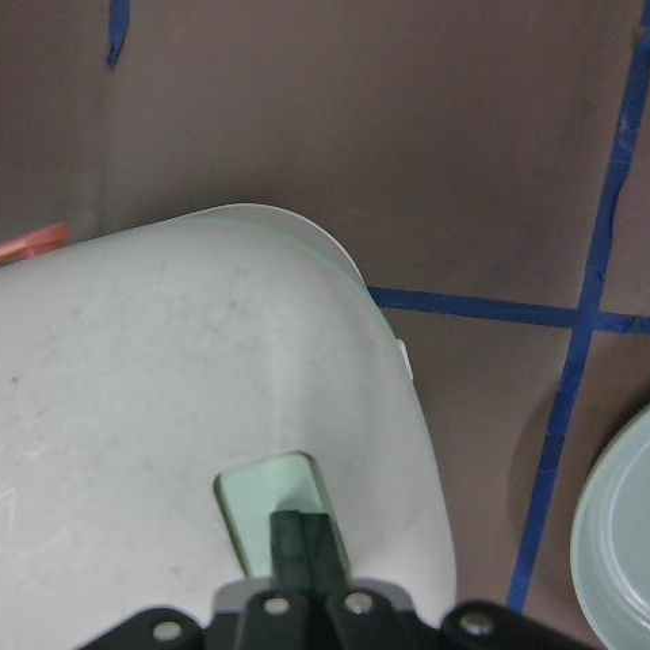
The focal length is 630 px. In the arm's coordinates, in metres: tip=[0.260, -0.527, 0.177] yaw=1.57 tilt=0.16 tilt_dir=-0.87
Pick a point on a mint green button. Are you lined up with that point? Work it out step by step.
Mint green button: at (257, 505)
Spot straight below the gripper: (317, 370)
Offset right in the picture: about -0.010 m
Offset up in the picture: about 0.016 m (as if seen from straight overhead; perspective puts the point's pixel below the landing spot)
Picture right, in the arm's axes = (cos(yaw), sin(yaw)) = (cos(1.57), sin(1.57)) = (0.001, 1.000)
Picture up, in the arm's axes = (-sin(yaw), cos(yaw)) = (-1.000, 0.001)
Move = offset right * picture right + offset up * picture up = -0.010 * (0.001, 1.000) + 0.016 * (-1.000, 0.001) = (-0.016, -0.010) m
Target = tip + move = (0.260, -0.527) + (-0.016, -0.010) = (0.244, -0.537) m
Distance to move = sqrt((-0.016)^2 + (-0.010)^2) = 0.019 m
Lined up (within 0.02 m)? 0.019 < 0.02, so yes
